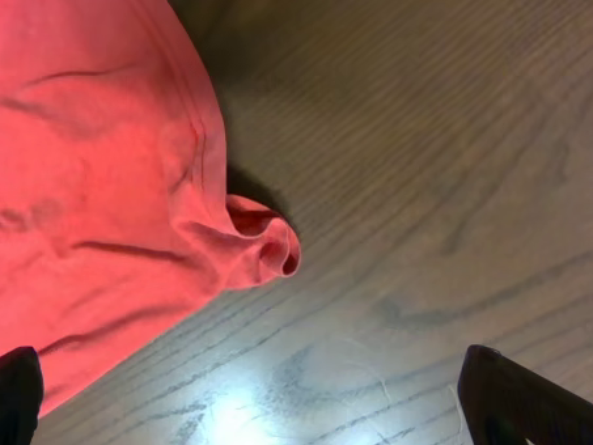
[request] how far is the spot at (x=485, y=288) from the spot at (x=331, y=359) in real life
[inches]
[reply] I get 3.9 inches.
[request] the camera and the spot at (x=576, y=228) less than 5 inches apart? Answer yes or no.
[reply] No.
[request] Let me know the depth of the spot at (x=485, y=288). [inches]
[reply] That's 10.4 inches.
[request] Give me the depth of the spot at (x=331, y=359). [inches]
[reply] 10.2 inches, roughly.
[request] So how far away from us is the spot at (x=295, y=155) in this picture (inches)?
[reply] Roughly 9.9 inches from the viewpoint.
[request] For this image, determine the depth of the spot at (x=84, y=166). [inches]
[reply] I'd say 9.4 inches.
